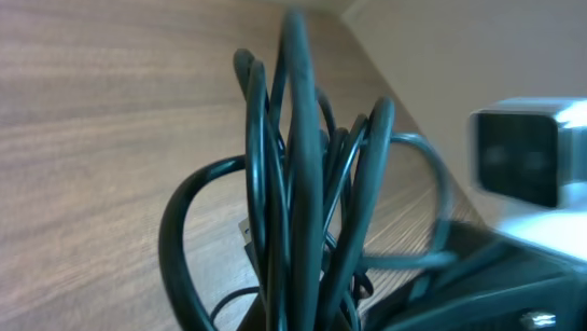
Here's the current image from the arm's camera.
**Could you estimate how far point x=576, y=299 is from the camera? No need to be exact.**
5 inches

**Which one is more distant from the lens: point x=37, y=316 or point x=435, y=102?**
point x=435, y=102

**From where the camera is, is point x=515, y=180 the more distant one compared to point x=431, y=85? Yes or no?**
no

